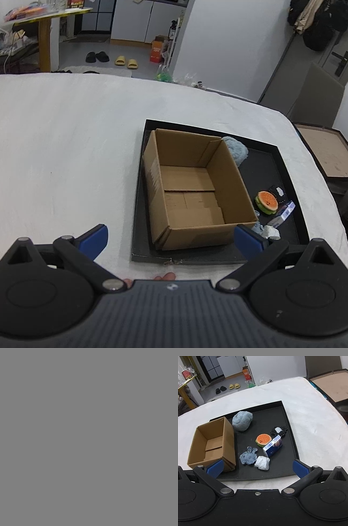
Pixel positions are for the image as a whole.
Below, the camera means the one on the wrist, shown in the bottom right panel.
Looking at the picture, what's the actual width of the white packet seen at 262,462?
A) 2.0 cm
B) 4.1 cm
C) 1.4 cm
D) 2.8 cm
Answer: B
